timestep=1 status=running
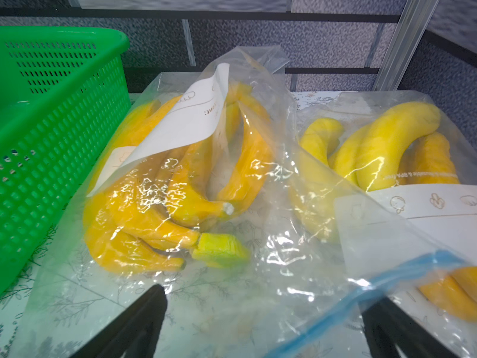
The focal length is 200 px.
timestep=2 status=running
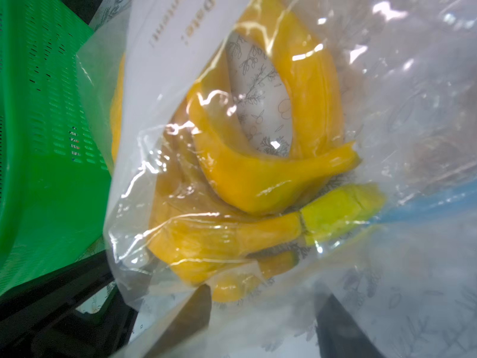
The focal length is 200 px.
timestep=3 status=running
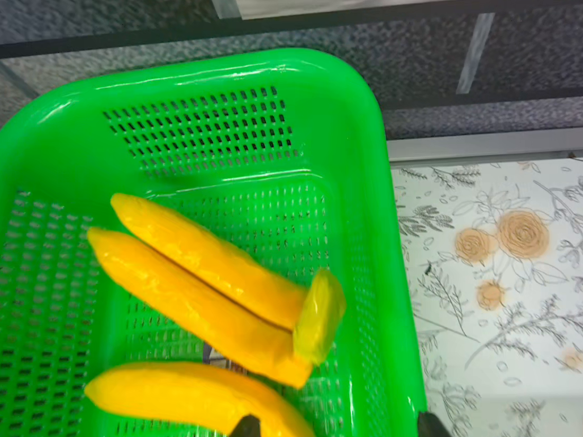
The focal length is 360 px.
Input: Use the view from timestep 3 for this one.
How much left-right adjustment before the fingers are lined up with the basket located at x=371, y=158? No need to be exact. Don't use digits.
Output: Two centimetres right.
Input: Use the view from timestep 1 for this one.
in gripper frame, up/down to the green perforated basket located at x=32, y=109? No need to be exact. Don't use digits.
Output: Six centimetres up.
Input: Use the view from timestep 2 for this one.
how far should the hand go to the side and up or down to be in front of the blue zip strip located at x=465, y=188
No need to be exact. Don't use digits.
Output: Ten centimetres right; four centimetres up.
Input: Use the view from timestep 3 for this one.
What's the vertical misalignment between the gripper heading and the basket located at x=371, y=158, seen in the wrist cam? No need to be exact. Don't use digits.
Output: Three centimetres up.
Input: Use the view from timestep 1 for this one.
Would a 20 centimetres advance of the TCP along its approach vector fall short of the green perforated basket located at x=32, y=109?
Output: No.
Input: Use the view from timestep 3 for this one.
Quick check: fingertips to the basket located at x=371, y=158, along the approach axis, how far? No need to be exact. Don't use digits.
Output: Thirteen centimetres.
